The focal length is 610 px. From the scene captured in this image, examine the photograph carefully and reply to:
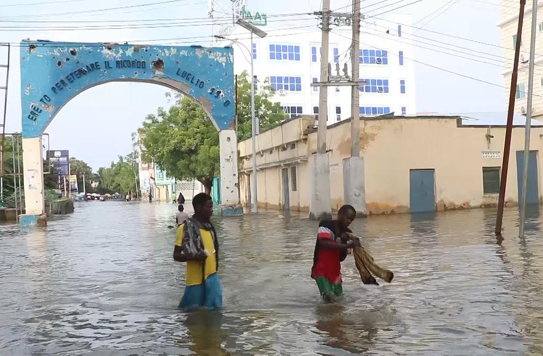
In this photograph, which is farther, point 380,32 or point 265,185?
point 380,32

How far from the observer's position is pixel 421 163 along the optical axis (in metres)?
27.2

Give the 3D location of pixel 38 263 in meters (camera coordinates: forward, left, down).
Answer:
(13.14, 5.00, 1.84)

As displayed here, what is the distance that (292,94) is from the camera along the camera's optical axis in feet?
212

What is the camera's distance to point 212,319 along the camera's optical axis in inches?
265

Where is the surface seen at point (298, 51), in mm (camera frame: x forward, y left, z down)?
(64562, -2893, -13391)

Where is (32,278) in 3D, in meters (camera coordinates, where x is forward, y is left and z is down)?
(10.82, 4.22, 1.77)

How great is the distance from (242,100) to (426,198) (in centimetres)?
1941

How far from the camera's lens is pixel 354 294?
802cm

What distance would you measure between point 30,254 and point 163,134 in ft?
99.6

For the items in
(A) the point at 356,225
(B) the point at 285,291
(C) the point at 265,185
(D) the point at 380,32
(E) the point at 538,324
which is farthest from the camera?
(D) the point at 380,32

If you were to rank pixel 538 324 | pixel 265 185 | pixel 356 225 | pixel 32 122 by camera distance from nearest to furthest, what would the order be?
pixel 538 324
pixel 356 225
pixel 32 122
pixel 265 185

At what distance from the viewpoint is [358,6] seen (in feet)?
76.8

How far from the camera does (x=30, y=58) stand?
25922mm

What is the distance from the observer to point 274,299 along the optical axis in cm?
805

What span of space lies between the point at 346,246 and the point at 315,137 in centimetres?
2393

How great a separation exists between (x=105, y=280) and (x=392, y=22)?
201 feet

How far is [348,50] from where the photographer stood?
23.9 metres

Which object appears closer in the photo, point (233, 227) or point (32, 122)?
point (233, 227)

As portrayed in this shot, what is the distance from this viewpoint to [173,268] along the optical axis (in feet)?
37.2

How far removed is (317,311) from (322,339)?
128cm

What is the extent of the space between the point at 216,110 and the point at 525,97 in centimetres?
2731

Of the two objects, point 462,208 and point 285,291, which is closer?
point 285,291
